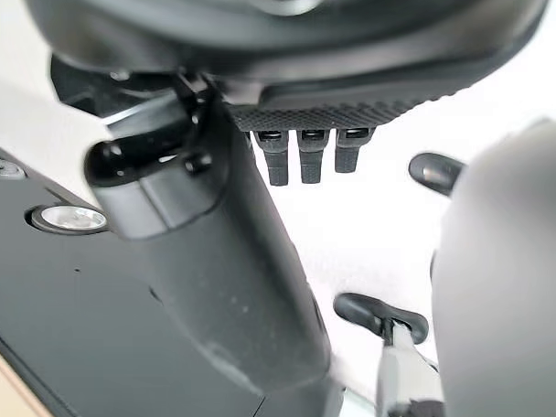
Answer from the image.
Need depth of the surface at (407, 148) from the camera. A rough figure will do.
The surface at (407, 148) sits about 53 centimeters away.
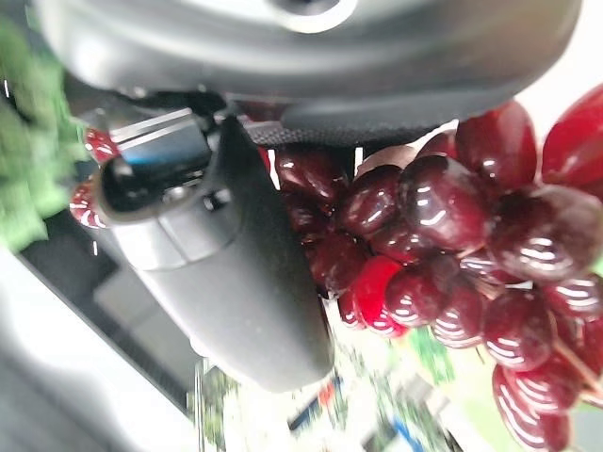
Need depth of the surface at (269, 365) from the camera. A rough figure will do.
The surface at (269, 365) sits about 8 centimeters away.
